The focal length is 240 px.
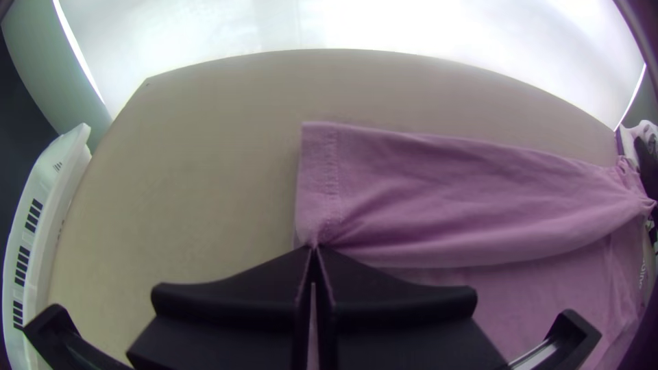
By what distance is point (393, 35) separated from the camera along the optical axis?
1.151 ft

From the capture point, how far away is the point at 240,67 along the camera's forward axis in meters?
0.253

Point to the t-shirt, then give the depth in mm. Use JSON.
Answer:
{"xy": [439, 192], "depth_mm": 140}

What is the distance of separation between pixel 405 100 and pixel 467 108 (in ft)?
0.230

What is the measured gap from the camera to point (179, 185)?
0.165 m

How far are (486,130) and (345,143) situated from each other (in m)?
0.148

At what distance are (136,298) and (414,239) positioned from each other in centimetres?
18.8

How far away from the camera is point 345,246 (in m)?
0.127

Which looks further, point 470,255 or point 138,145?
point 138,145

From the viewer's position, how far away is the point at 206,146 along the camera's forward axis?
0.184 metres

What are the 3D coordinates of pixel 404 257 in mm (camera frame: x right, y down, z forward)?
(51, 38, 121)

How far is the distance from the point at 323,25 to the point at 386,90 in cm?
25.6

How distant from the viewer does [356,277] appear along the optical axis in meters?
0.060

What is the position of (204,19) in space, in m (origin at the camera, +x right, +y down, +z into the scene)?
(-0.209, -0.330, 0.335)

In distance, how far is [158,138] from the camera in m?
0.198

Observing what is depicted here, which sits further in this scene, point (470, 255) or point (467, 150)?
point (467, 150)

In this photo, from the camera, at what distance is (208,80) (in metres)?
0.245

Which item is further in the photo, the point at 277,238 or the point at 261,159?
the point at 261,159
